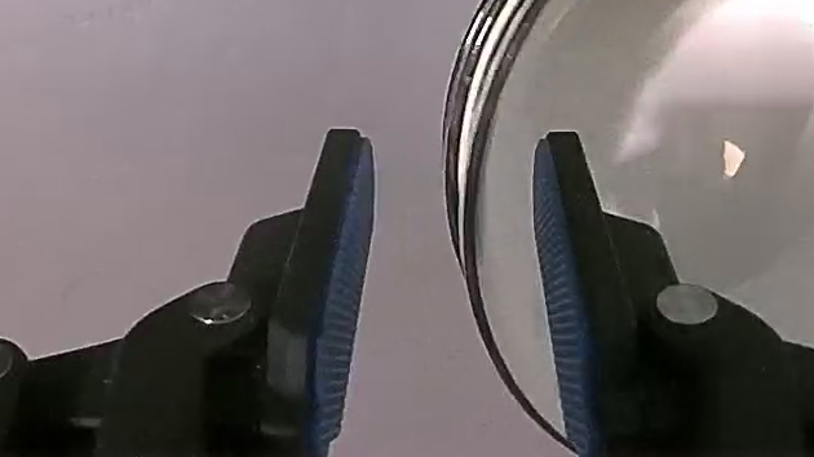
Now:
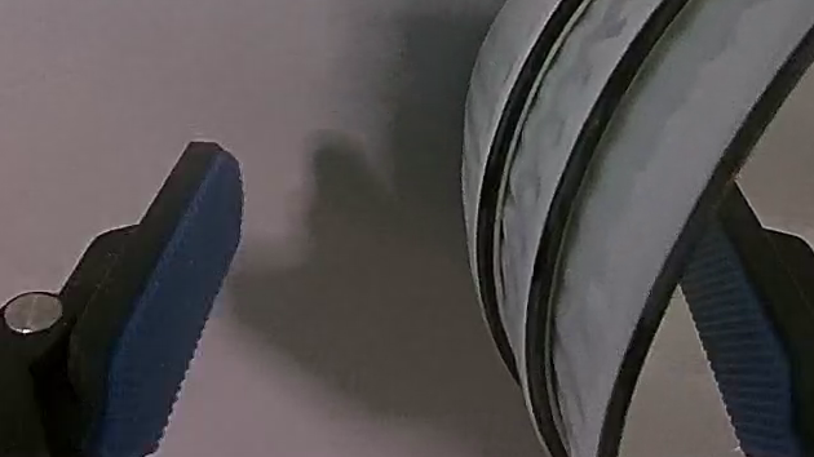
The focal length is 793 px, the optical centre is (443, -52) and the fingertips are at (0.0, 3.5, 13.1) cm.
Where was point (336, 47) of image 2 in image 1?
[373, 93]
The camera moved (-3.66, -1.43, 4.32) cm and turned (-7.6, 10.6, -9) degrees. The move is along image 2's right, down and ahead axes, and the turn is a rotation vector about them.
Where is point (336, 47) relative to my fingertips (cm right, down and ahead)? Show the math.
Same point in image 1: (373, 93)
Lens distortion: small
Corrected for the turn = (373, 93) rotated by (7.6, -10.6, 9) degrees = (209, -35)
Shift in x = 209 − 336 = -127 px
Pixels from centre = 209 − 443 = -234 px
Depth = (focal length × move right − pixels from centre × move ahead) ÷ shift = (793 × (-3.66) − (-234) × 4.32) ÷ (-127) = (-2902.38 − (-1010.88)) ÷ (-127) = -1891.5 ÷ (-127) = 14.9 cm
Right of the camera = (x − centre x) × depth ÷ focal length = (336 − 443) × 14.9 ÷ 793 = -2.0 cm
Down from the camera = (y − centre y) × depth ÷ focal length = (47 − (-52)) × 14.9 ÷ 793 = 1.9 cm
Offset = (right, down, depth) − fingertips = (-2.0, 1.9, 14.9) − (0.0, 3.5, 13.1) = (-2.0, -1.6, 1.8) cm
If I closed now, would that point be between the fingertips? no
